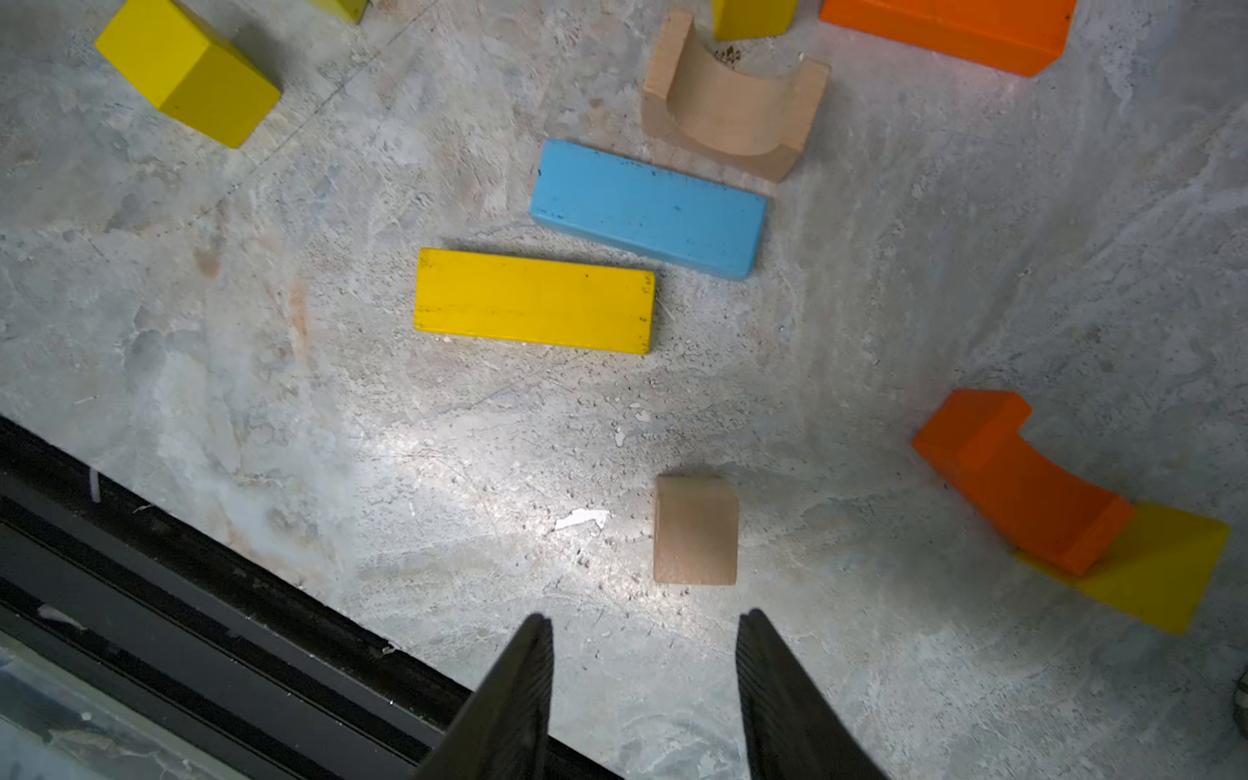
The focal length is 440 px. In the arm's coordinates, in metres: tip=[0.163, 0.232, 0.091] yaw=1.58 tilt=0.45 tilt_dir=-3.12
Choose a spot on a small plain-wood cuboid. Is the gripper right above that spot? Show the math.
Small plain-wood cuboid: at (695, 531)
Spot straight below the gripper: (633, 512)
Gap right in the picture ≈ 0.022 m
Gap up in the picture ≈ 0.003 m
Picture right, in the arm's axes = (cos(yaw), sin(yaw)) = (cos(1.58), sin(1.58)) = (-0.009, 1.000)
Picture up, in the arm's axes = (-sin(yaw), cos(yaw)) = (-1.000, -0.009)
Move = gap right · picture right + gap up · picture up = 0.022 · (-0.009, 1.000) + 0.003 · (-1.000, -0.009) = (-0.003, 0.022) m
Goal = tip + move = (0.163, 0.232) + (-0.003, 0.022) = (0.160, 0.254) m
Length of the move = √((-0.003)² + 0.022²) = 0.022 m
Lined up (within 0.02 m)? 0.022 ≥ 0.02, so no
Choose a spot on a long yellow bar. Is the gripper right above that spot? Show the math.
Long yellow bar: at (533, 299)
Spot straight below the gripper: (633, 512)
Gap right in the picture ≈ -0.039 m
Gap up in the picture ≈ 0.080 m
Picture right, in the arm's axes = (cos(yaw), sin(yaw)) = (cos(1.58), sin(1.58)) = (-0.009, 1.000)
Picture up, in the arm's axes = (-sin(yaw), cos(yaw)) = (-1.000, -0.009)
Move = gap right · picture right + gap up · picture up = -0.039 · (-0.009, 1.000) + 0.080 · (-1.000, -0.009) = (-0.080, -0.040) m
Goal = tip + move = (0.163, 0.232) + (-0.080, -0.040) = (0.083, 0.192) m
Length of the move = √((-0.080)² + (-0.040)²) = 0.089 m
Lined up (within 0.02 m)? 0.089 ≥ 0.02, so no
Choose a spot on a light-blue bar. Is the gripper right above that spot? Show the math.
Light-blue bar: at (649, 208)
Spot straight below the gripper: (633, 512)
Gap right in the picture ≈ 0.005 m
Gap up in the picture ≈ 0.113 m
Picture right, in the arm's axes = (cos(yaw), sin(yaw)) = (cos(1.58), sin(1.58)) = (-0.009, 1.000)
Picture up, in the arm's axes = (-sin(yaw), cos(yaw)) = (-1.000, -0.009)
Move = gap right · picture right + gap up · picture up = 0.005 · (-0.009, 1.000) + 0.113 · (-1.000, -0.009) = (-0.113, 0.004) m
Goal = tip + move = (0.163, 0.232) + (-0.113, 0.004) = (0.050, 0.236) m
Length of the move = √((-0.113)² + 0.004²) = 0.113 m
Lined up (within 0.02 m)? 0.113 ≥ 0.02, so no
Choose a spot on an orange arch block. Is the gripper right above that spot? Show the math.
Orange arch block: at (1020, 480)
Spot straight below the gripper: (633, 512)
Gap right in the picture ≈ 0.144 m
Gap up in the picture ≈ 0.019 m
Picture right, in the arm's axes = (cos(yaw), sin(yaw)) = (cos(1.58), sin(1.58)) = (-0.009, 1.000)
Picture up, in the arm's axes = (-sin(yaw), cos(yaw)) = (-1.000, -0.009)
Move = gap right · picture right + gap up · picture up = 0.144 · (-0.009, 1.000) + 0.019 · (-1.000, -0.009) = (-0.020, 0.144) m
Goal = tip + move = (0.163, 0.232) + (-0.020, 0.144) = (0.143, 0.376) m
Length of the move = √((-0.020)² + 0.144²) = 0.145 m
Lined up (within 0.02 m)? 0.145 ≥ 0.02, so no
